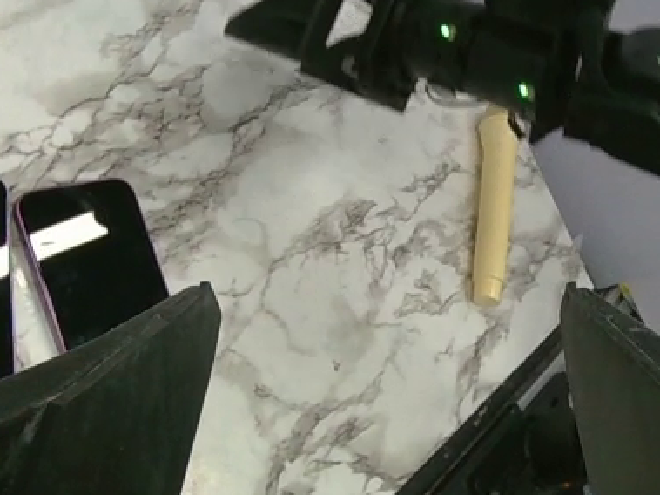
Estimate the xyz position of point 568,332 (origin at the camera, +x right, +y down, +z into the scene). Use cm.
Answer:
(5.2, 1.9, 14.5)

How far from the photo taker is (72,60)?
45.8cm

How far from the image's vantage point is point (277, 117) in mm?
558

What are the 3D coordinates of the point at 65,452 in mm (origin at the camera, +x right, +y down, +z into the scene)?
(-33, 26, 93)

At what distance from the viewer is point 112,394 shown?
4.15 inches

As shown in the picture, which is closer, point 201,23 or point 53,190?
point 53,190

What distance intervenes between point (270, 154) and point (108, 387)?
1.468ft

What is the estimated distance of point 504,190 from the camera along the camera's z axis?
682 mm

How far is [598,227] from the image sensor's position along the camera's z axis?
835mm

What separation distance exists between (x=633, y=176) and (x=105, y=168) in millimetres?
605

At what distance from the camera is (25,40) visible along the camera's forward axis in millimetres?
441

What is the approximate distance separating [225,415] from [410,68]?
251 mm

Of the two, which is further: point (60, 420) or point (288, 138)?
point (288, 138)

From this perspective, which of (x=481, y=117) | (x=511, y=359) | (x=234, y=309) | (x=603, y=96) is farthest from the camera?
(x=481, y=117)

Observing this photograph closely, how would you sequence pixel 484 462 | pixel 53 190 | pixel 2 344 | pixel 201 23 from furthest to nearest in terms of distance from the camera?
pixel 484 462
pixel 201 23
pixel 53 190
pixel 2 344

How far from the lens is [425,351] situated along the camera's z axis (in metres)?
0.590

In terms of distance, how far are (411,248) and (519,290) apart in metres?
0.161

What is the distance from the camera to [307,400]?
0.499m

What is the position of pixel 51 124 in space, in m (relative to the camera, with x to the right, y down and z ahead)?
(-0.169, -0.076, 0.438)

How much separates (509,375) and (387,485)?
18.8 centimetres

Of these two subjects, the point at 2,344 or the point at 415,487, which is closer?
the point at 2,344

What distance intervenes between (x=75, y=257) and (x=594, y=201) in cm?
63.2

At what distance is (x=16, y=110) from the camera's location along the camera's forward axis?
42.6 centimetres
